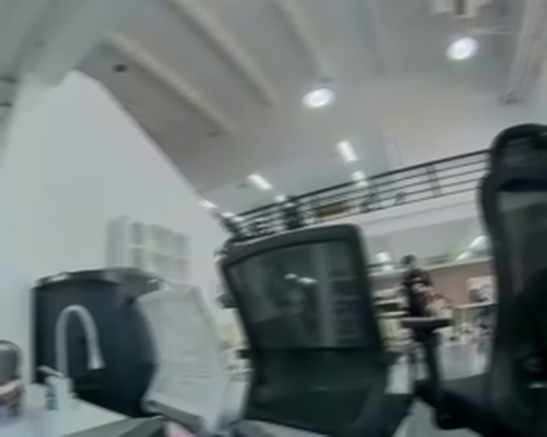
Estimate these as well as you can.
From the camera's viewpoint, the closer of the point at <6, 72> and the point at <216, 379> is the point at <216, 379>.
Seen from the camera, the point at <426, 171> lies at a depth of 545.6cm.
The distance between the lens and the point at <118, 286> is 114.6cm.
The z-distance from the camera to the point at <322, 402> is 72.0cm.
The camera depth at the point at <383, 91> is 573.5cm.
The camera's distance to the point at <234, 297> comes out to 93.1cm.
